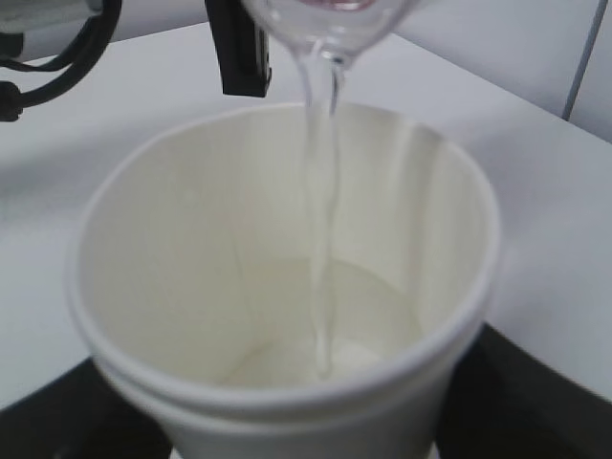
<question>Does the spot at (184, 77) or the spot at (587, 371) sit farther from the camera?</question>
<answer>The spot at (184, 77).</answer>
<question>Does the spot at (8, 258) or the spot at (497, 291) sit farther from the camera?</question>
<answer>The spot at (8, 258).</answer>
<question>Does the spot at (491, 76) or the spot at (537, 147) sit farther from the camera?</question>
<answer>The spot at (491, 76).</answer>
